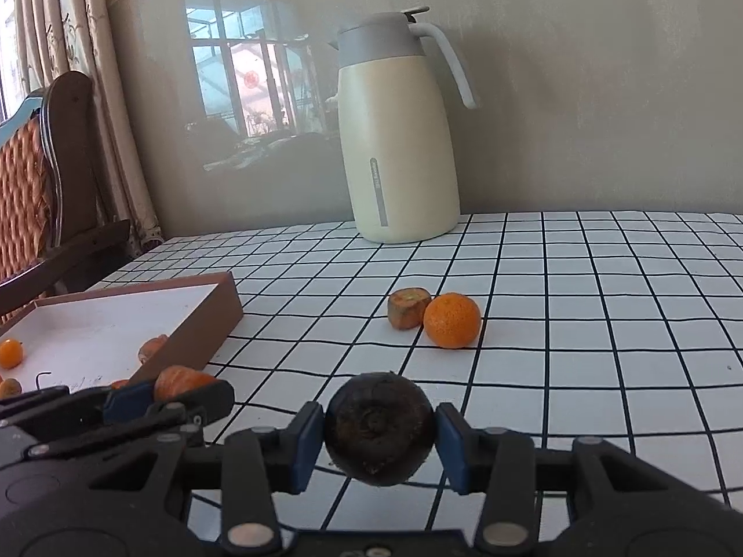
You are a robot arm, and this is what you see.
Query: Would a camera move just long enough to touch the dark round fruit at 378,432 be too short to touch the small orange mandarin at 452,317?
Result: yes
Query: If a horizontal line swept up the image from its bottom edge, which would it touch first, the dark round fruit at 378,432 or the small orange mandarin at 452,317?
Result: the dark round fruit
